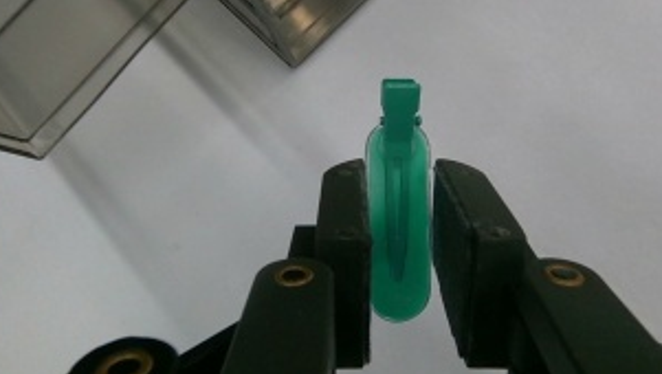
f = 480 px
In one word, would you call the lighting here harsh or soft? Soft
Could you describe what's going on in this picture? A black two-jawed gripper reaches in from the bottom, with a small green plastic item between its jaws. Below it is a plain pale surface, and parts of two see-through, smoky containers show along the top edge.
I'd like the distance from the camera to the small green plastic clip near (401, 212). [meters] Just the number. 0.091
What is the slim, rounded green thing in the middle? It looks like a small green plastic clip, with a long rounded body and a narrow squared tab at the top.
How far from the camera would you say the spot at pixel (401, 144) is (meters)? Just the number. 0.089
